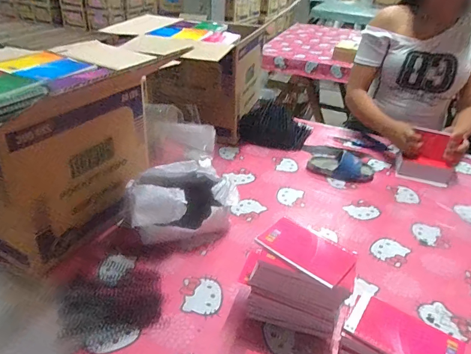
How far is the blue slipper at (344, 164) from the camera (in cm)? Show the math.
Opposite edges: (309, 159), (373, 175)
Physical size across the line of sight ≈ 18.1 cm
Size in the image = √((373 − 309)² + (175 − 159)²) = 66 px
Focal length ≈ 370 px
Distance from the camera = focal length × physical size / size in the image = 370 × 18.1 / 66 = 101.5 cm
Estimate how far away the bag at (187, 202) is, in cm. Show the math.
Opposite edges: (129, 200), (233, 200)
Physical size across the line of sight ≈ 21.0 cm
Size in the image = 233 − 129 = 104 px
Distance from the camera = focal length × physical size / size in the image = 370 × 21.0 / 104 = 74.7 cm
